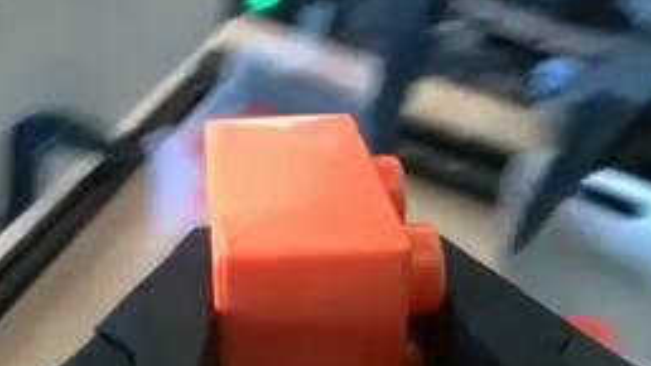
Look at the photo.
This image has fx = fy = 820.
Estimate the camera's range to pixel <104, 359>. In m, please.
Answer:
I'd estimate 0.070 m.
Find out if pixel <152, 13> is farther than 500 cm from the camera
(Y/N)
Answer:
N
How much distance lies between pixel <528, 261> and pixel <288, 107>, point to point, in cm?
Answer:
Close to 23.0 cm.
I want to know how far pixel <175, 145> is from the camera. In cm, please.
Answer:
Somewhere near 53.7 cm.
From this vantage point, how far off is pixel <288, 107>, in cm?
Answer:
Roughly 70.1 cm from the viewpoint.
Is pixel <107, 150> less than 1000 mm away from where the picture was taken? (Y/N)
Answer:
Y
